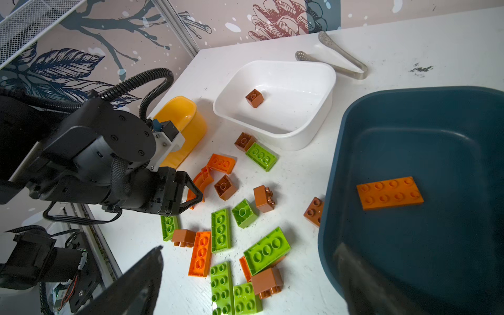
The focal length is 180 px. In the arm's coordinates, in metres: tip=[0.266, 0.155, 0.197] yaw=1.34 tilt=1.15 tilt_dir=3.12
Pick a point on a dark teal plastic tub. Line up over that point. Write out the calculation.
Dark teal plastic tub: pixel (429, 134)
Going straight down, the gripper lands at: (309, 277)
Offset right in the picture ≈ 0.198 m
Offset up in the picture ≈ 0.151 m
Picture right, in the arm's axes = (cos(yaw), sin(yaw)) = (cos(1.34), sin(1.34)) = (0.229, 0.973)
Picture up, in the arm's axes = (-sin(yaw), cos(yaw)) = (-0.973, 0.229)
Move = offset right × picture right + offset up × picture up = 0.198 × (0.229, 0.973) + 0.151 × (-0.973, 0.229) = (-0.102, 0.227) m
Target = tip + move = (0.266, 0.155) + (-0.102, 0.227) = (0.164, 0.382) m
Length of the move = √((-0.102)² + 0.227²) = 0.249 m
Already lined up (within 0.02 m)? 0.249 ≥ 0.02, so no
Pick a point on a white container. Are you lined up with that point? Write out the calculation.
White container: pixel (294, 85)
Going straight down, the gripper lands at: (309, 277)
Offset right in the picture ≈ 0.038 m, ignoring height (the point only appears left of the landing spot because of the viewpoint)
Offset up in the picture ≈ 0.335 m
Picture right, in the arm's axes = (cos(yaw), sin(yaw)) = (cos(1.34), sin(1.34)) = (0.229, 0.973)
Picture up, in the arm's axes = (-sin(yaw), cos(yaw)) = (-0.973, 0.229)
Move = offset right × picture right + offset up × picture up = 0.038 × (0.229, 0.973) + 0.335 × (-0.973, 0.229) = (-0.317, 0.114) m
Target = tip + move = (0.266, 0.155) + (-0.317, 0.114) = (-0.051, 0.269) m
Length of the move = √((-0.317)² + 0.114²) = 0.337 m
Lined up (within 0.02 m)? 0.337 ≥ 0.02, so no
